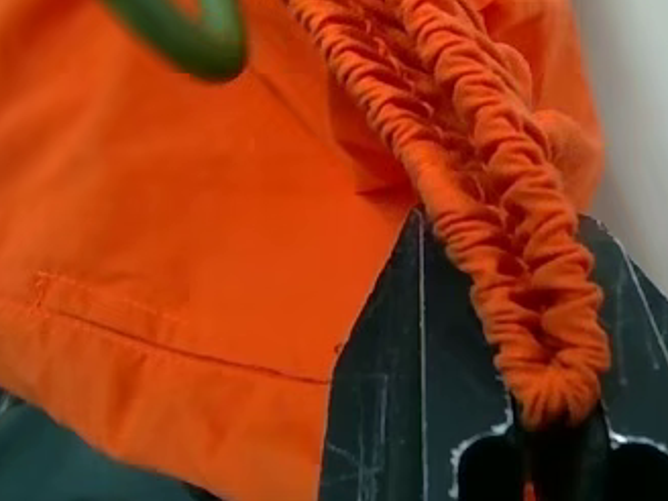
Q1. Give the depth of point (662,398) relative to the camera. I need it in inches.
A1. The camera is 2.5 in from point (662,398).

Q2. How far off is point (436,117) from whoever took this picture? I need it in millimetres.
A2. Close to 73 mm.

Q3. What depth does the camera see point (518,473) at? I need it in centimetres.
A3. Close to 6.2 cm.

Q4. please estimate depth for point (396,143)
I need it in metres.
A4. About 0.073 m.

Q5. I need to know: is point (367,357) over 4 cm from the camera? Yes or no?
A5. yes

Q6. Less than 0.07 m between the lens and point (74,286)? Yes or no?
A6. no

